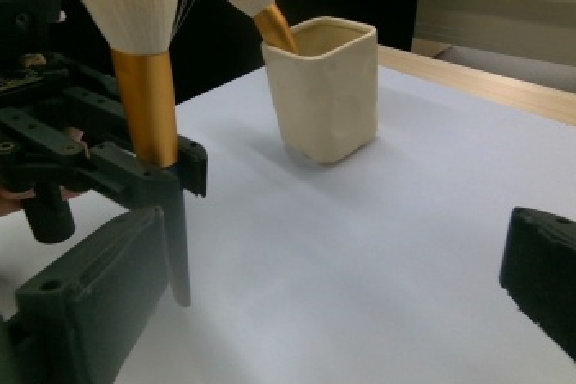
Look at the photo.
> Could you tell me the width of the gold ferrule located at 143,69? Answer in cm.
1.7 cm.
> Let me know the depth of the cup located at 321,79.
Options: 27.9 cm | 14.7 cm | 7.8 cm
27.9 cm
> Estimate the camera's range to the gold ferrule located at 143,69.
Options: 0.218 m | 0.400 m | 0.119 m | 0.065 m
0.119 m
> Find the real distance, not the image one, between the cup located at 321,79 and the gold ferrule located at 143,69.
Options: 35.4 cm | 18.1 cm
18.1 cm
